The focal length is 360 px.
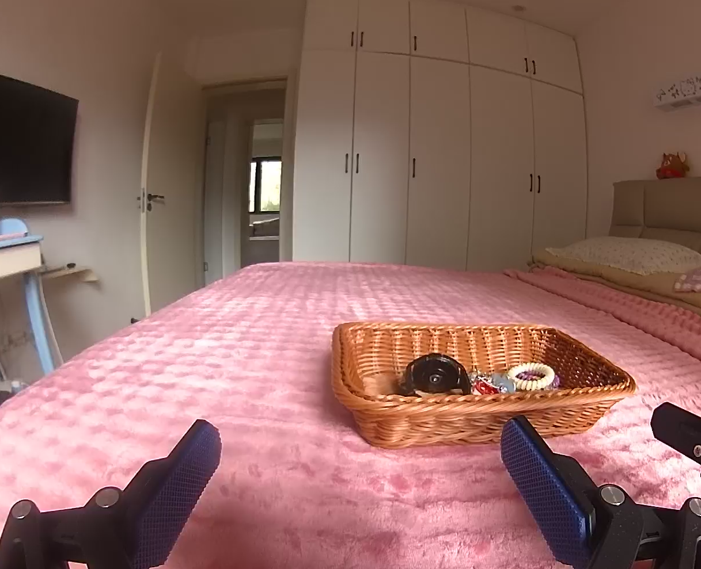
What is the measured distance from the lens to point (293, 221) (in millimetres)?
2184

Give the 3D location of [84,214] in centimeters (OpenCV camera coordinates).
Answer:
(-142.3, -41.9, 149.2)

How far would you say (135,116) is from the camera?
5.823 feet

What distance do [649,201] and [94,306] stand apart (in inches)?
118.71

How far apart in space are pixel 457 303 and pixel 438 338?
431mm

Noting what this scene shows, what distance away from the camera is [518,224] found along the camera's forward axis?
7.184 ft

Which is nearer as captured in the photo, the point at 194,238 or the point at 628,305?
the point at 628,305

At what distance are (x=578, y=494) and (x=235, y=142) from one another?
4290 mm

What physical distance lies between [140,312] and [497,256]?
2378mm

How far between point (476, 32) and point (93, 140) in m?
2.539

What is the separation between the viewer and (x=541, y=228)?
7.187 feet

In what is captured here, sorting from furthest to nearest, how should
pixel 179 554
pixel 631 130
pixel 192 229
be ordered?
pixel 192 229 > pixel 631 130 > pixel 179 554

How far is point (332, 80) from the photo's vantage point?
6.670 feet

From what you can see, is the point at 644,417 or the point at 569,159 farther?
the point at 569,159

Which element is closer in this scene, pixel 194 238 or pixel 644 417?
pixel 644 417

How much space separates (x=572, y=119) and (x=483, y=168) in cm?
90.0

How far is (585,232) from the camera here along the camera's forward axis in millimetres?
2193

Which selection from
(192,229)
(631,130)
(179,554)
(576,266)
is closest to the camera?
(179,554)

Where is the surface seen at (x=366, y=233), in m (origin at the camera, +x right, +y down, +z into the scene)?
(0.099, -0.318, 2.207)

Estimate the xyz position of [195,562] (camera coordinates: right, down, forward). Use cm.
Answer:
(-8.7, 14.8, 13.4)

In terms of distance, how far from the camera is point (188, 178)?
263.5cm

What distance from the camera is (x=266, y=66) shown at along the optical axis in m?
2.473

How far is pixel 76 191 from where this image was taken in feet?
4.616
